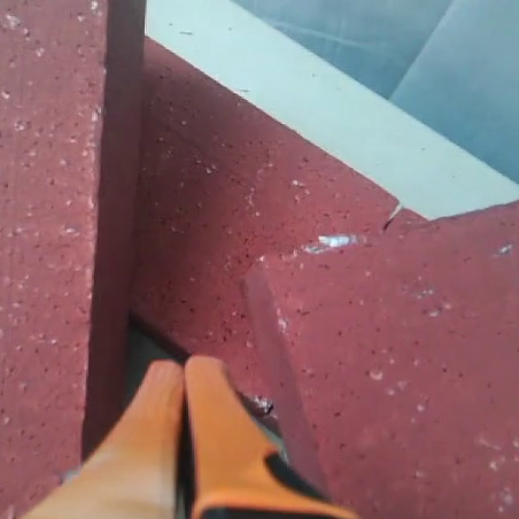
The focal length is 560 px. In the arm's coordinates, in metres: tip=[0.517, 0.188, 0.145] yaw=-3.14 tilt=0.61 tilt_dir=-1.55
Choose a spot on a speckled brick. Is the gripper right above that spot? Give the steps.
Speckled brick: at (415, 345)
Spot straight below the gripper: (186, 400)
Error right in the image ≈ 0.077 m
Error up in the image ≈ 0.020 m
Image right, in the arm's axes = (cos(yaw), sin(yaw)) = (cos(-3.14), sin(-3.14)) = (-1.000, -0.002)
Image up, in the arm's axes = (-sin(yaw), cos(yaw)) = (0.002, -1.000)
Move = error right × image right + error up × image up = 0.077 × (-1.000, -0.002) + 0.020 × (0.002, -1.000) = (-0.077, -0.020) m
New position = tip + move = (0.517, 0.188) + (-0.077, -0.020) = (0.440, 0.168) m
Distance to move = √((-0.077)² + (-0.020)²) = 0.080 m
Lined up (within 0.02 m)? 0.080 ≥ 0.02, so no
